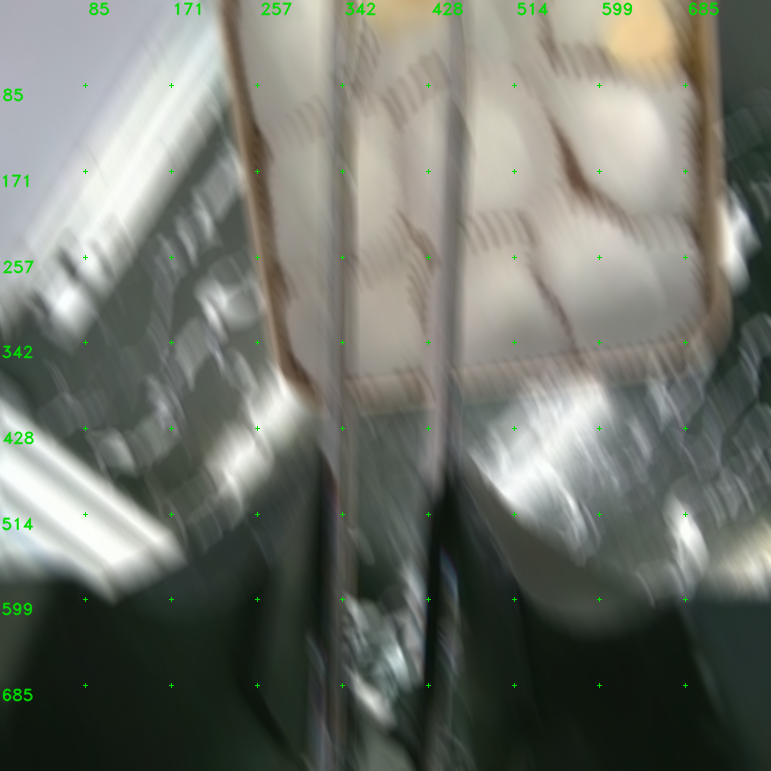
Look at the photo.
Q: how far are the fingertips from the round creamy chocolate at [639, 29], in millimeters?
210
